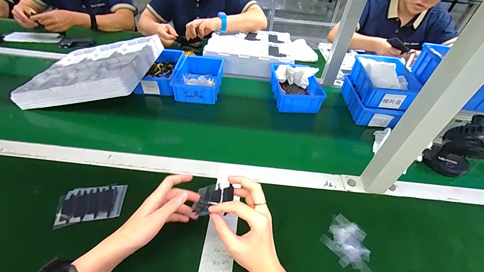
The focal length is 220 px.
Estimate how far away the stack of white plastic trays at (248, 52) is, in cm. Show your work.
Edges: (202, 54), (289, 55)
Actual size ≈ 33.5 cm
Size in pixels = √((289 − 202)² + (55 − 54)²) = 87 px
Depth = focal length × actual size ÷ size in pixels = 220 × 33.5 ÷ 87 = 84.7 cm
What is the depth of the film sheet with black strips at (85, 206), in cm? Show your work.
Edges: (52, 228), (127, 185)
Actual size ≈ 15.6 cm
Size in pixels = √((127 − 52)² + (228 − 185)²) = 86 px
Depth = focal length × actual size ÷ size in pixels = 220 × 15.6 ÷ 86 = 39.9 cm
